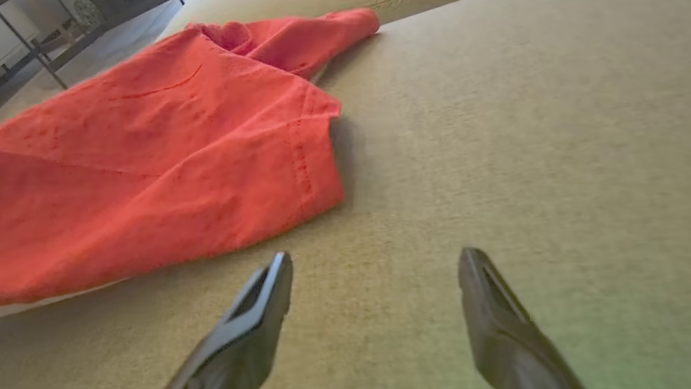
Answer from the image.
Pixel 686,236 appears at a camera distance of 12.4 centimeters.
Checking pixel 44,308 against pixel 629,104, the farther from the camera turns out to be pixel 44,308.
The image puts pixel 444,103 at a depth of 21.4 centimeters.
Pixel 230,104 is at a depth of 23.0 centimeters.
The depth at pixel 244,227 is 18.8 centimeters.
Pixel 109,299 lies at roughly 20.1 centimeters from the camera.
